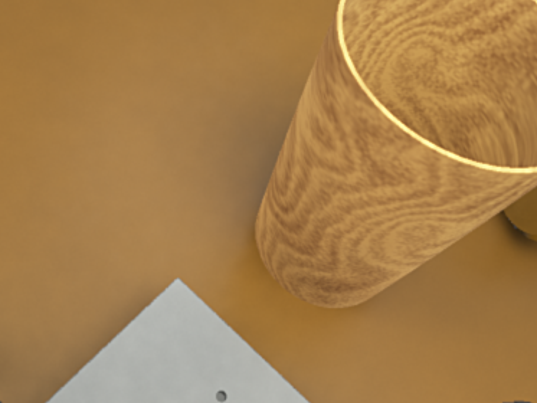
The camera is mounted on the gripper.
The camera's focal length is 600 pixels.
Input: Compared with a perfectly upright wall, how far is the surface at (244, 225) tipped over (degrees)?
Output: 90
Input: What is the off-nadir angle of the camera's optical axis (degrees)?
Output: 32
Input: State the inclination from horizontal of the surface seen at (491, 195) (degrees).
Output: 88
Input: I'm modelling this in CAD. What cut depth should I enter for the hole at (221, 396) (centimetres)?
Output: 0.4
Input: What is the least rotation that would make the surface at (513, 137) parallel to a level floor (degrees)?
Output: 87
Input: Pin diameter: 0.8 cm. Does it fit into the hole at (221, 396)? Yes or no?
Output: No
